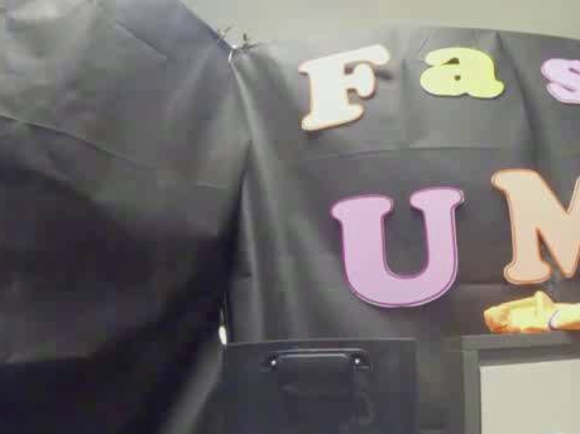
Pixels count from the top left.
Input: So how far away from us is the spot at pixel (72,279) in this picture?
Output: about 540 millimeters
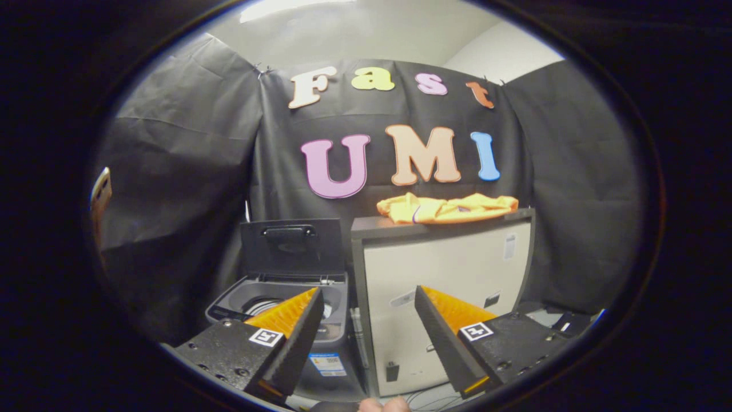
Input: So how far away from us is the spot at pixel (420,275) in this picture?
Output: about 265 millimeters
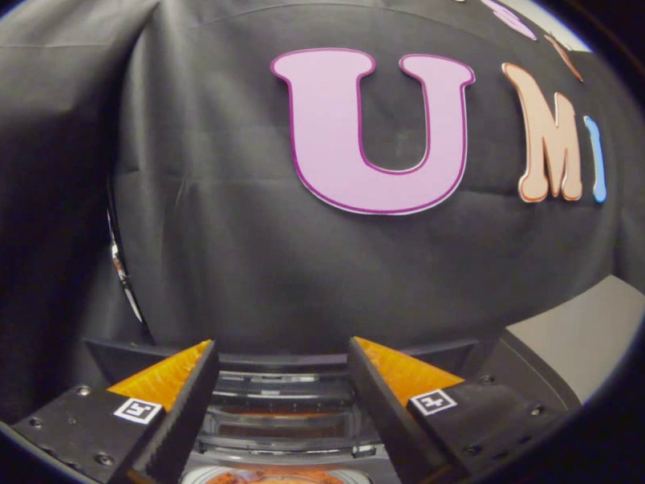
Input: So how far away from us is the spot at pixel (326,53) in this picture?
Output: about 290 millimeters
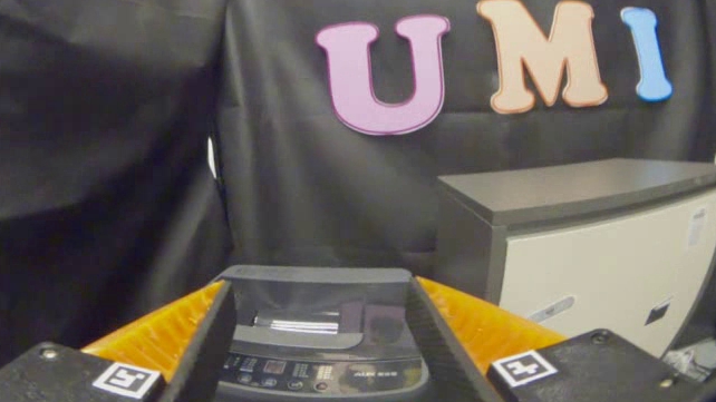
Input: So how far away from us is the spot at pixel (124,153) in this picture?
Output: about 344 millimeters
